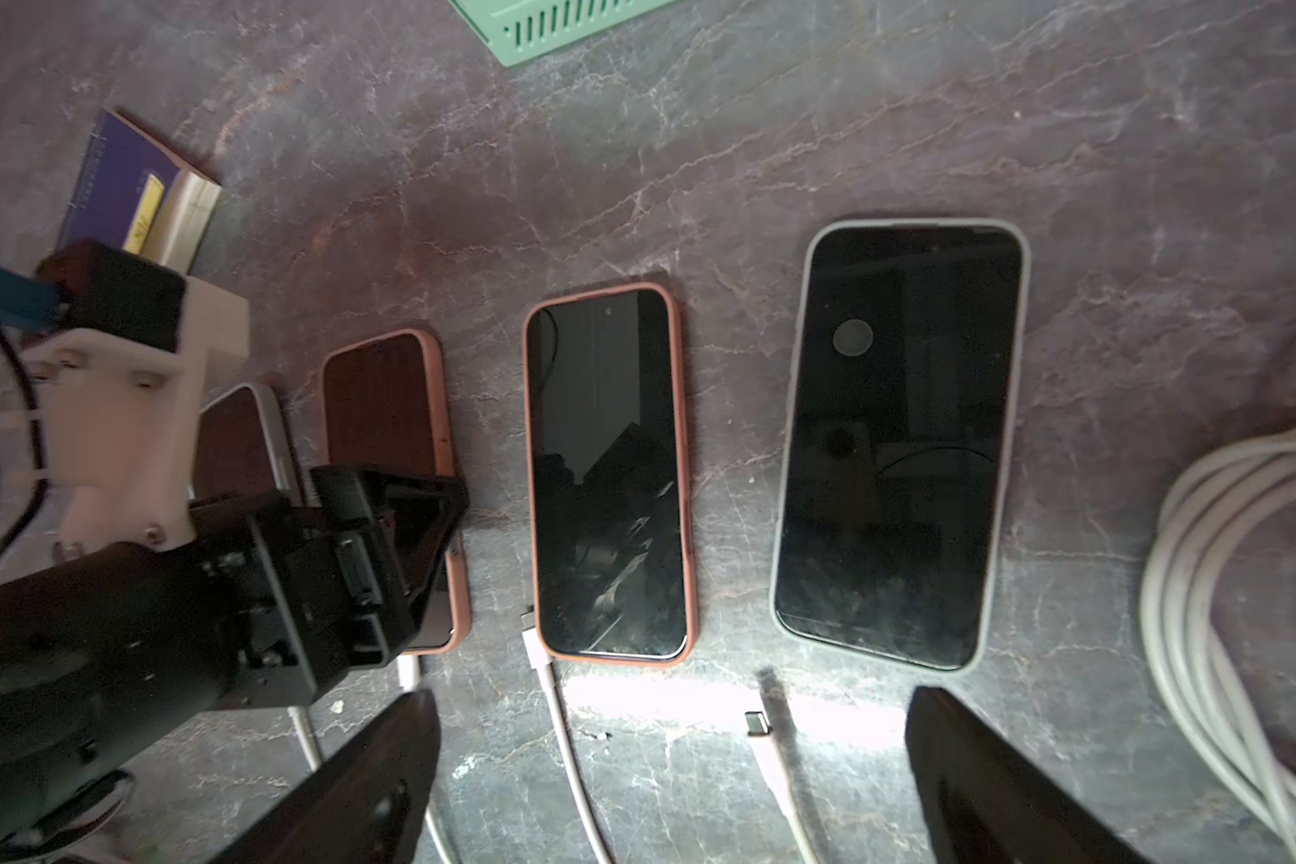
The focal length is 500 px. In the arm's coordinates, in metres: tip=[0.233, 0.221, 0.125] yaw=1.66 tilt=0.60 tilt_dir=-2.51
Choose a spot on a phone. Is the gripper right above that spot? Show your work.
Phone: at (915, 289)
Spot straight below the gripper: (763, 583)
Gap right in the image: about 0.057 m
Gap up in the image: about 0.105 m
Image right, in the arm's axes = (cos(yaw), sin(yaw)) = (cos(1.66), sin(1.66)) = (-0.089, 0.996)
Image up, in the arm's axes = (-sin(yaw), cos(yaw)) = (-0.996, -0.089)
Move = gap right * image right + gap up * image up = 0.057 * (-0.089, 0.996) + 0.105 * (-0.996, -0.089) = (-0.110, 0.047) m
Goal = tip + move = (0.233, 0.221) + (-0.110, 0.047) = (0.123, 0.268) m
Length of the move = sqrt((-0.110)^2 + 0.047^2) = 0.120 m
Lined up (within 0.02 m)? 0.120 >= 0.02, so no
